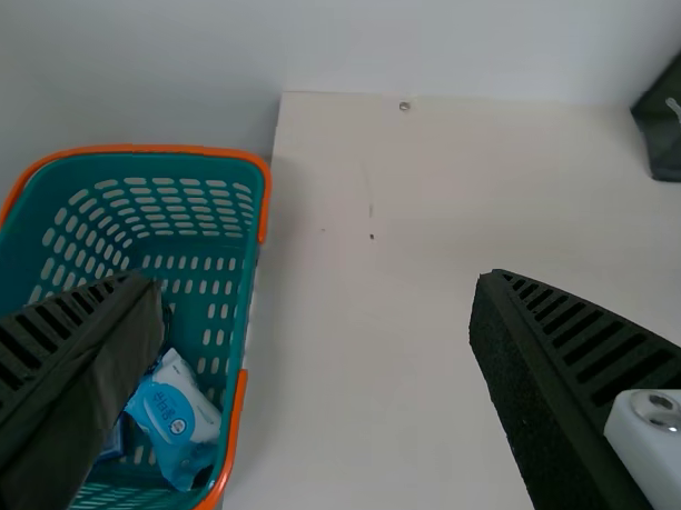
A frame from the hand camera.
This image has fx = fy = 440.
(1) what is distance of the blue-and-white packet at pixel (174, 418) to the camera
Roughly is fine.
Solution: Measured from the camera, the blue-and-white packet at pixel (174, 418) is 50cm away.
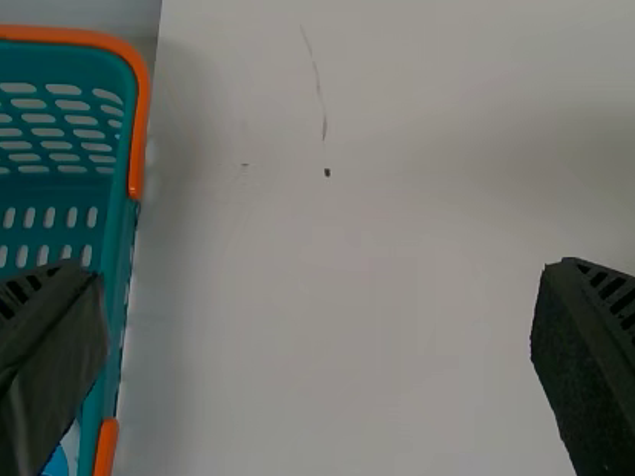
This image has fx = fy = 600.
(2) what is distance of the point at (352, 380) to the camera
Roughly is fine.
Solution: Measured from the camera, the point at (352, 380) is 38cm away.
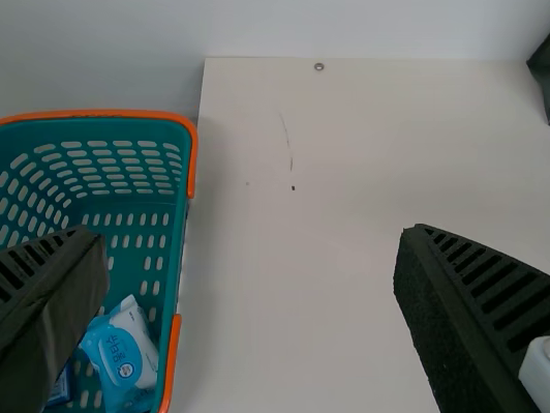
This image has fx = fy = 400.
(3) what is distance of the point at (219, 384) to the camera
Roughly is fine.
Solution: Measured from the camera, the point at (219, 384) is 41cm away.
